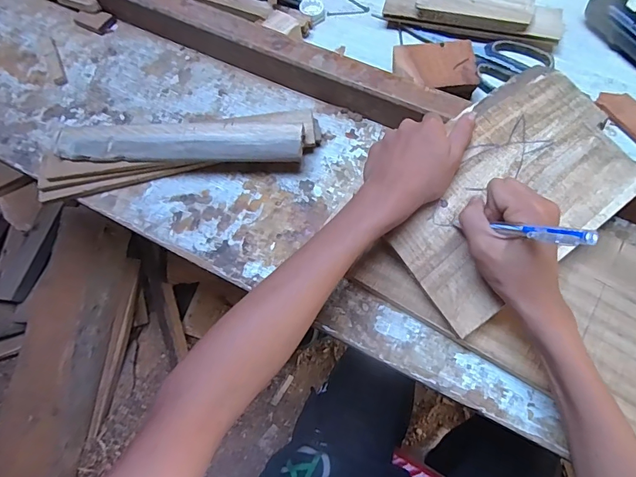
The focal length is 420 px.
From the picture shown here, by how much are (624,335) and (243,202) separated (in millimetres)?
377

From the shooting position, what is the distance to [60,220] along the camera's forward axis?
112.4 cm

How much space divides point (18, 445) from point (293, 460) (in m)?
0.90

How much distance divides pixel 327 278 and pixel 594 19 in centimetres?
48.6

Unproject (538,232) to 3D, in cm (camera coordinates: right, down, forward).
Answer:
(14.4, -0.4, 25.9)

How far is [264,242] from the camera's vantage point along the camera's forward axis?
16.97 inches

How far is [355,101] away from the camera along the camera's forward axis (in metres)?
0.45

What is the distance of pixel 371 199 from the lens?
33.3 cm

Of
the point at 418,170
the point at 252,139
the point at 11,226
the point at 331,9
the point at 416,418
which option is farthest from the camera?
the point at 11,226

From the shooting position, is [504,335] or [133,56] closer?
[504,335]

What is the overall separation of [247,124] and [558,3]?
1.442 feet

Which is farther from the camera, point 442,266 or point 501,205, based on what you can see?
point 442,266

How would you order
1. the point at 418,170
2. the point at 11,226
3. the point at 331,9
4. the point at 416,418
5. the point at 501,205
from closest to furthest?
the point at 501,205 → the point at 418,170 → the point at 331,9 → the point at 416,418 → the point at 11,226

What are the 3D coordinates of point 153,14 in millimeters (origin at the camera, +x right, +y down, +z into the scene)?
(-192, -267, 526)

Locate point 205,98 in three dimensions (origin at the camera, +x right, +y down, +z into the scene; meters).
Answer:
(-0.130, -0.166, 0.517)

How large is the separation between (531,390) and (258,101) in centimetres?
41.8

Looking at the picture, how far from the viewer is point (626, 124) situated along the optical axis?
0.43 m

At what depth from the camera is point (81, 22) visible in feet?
1.93

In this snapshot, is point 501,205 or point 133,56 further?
point 133,56

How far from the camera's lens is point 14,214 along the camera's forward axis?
121.6cm

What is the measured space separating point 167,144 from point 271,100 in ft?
0.44

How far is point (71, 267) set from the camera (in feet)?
3.54

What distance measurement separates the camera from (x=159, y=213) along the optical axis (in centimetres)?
46.0
